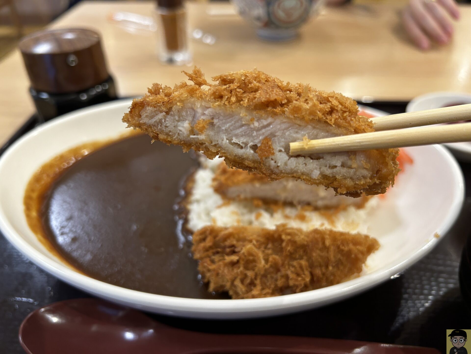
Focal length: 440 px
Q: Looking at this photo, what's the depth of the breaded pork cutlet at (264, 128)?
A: 18.2 cm.
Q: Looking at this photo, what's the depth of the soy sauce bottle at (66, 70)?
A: 30.5 cm.
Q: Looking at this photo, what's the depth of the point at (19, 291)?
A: 21.5 cm.
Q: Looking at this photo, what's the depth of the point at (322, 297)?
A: 18.6 cm.
